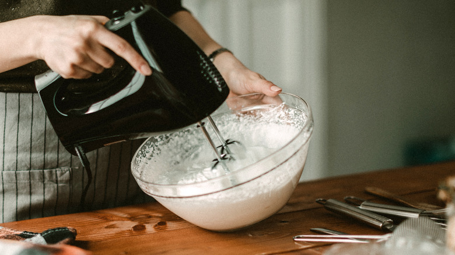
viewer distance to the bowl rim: 54.2 cm
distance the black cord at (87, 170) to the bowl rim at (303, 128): 29.3 cm
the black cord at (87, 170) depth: 64.8 cm
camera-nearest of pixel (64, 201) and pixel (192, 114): Pixel (192, 114)
